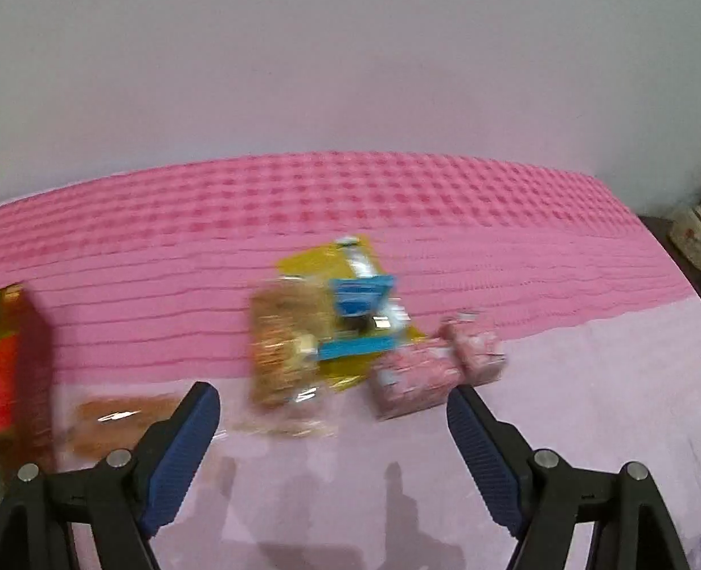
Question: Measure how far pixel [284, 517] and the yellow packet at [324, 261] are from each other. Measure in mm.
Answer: 169 millimetres

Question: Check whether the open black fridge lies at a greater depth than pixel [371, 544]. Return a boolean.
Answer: not found

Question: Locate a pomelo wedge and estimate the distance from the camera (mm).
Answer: no pomelo wedge in view

